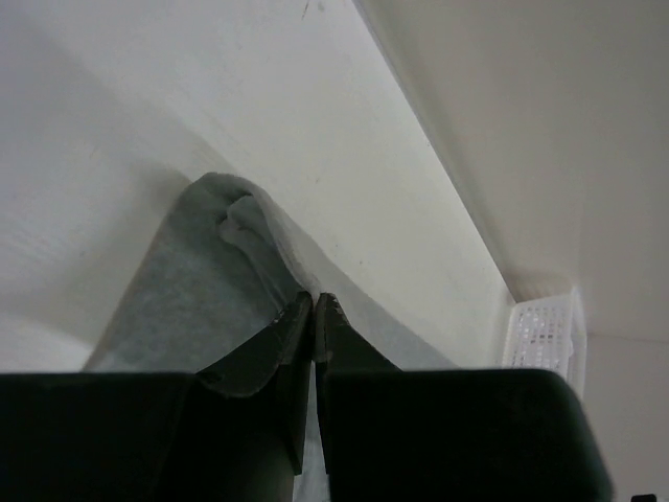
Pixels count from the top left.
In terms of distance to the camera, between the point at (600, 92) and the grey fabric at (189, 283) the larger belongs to the point at (600, 92).
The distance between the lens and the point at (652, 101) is 38.5 cm.
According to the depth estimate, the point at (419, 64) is 43.9 cm from the camera.
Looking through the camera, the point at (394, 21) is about 40.5 cm away.
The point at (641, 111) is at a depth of 39.6 cm.
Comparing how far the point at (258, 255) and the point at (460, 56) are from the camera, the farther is the point at (460, 56).
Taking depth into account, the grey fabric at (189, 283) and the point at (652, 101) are 44.8 cm apart.
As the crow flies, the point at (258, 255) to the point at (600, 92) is 37.5 cm.
